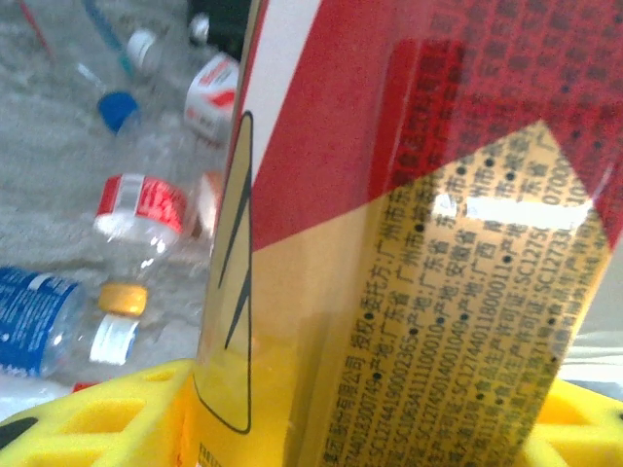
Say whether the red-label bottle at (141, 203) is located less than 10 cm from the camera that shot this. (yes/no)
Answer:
No.
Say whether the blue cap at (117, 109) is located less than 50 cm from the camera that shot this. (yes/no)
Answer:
Yes.
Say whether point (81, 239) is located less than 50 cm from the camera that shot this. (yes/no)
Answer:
Yes.
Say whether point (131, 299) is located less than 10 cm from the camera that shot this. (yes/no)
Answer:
No.
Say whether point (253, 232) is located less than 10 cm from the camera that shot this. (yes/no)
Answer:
Yes.
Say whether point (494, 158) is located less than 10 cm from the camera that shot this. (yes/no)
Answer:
Yes.
